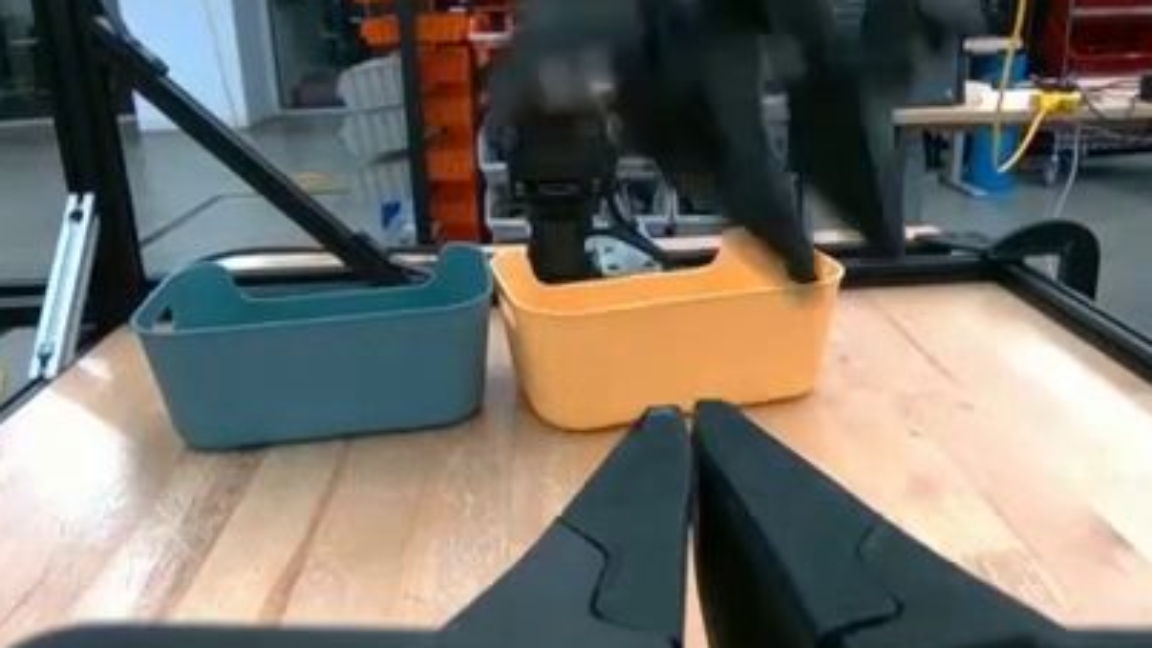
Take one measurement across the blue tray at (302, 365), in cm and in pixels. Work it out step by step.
Physical size ≈ 18.5 cm
Edge pixels: (150, 361), (484, 336)
Size in the image = sqrt((484 - 150)^2 + (361 - 336)^2) = 335 px
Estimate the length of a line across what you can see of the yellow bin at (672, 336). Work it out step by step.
Physical size ≈ 18.8 cm
Edge pixels: (510, 342), (831, 318)
Size in the image = sqrt((831 - 510)^2 + (342 - 318)^2) = 322 px
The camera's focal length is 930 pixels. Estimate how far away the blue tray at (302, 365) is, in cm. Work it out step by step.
Distance = focal length * physical size / size in the image = 930 * 18.5 / 335 = 51.4 cm
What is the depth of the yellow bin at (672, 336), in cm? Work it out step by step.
Distance = focal length * physical size / size in the image = 930 * 18.8 / 322 = 54.3 cm
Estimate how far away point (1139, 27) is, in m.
3.562
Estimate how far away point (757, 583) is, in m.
0.075
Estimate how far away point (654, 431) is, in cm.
9.5
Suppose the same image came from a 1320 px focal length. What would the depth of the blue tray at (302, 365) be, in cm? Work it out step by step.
Distance = focal length * physical size / size in the image = 1320 * 18.5 / 335 = 72.9 cm
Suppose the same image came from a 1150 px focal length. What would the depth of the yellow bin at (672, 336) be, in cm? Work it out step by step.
Distance = focal length * physical size / size in the image = 1150 * 18.8 / 322 = 67.1 cm
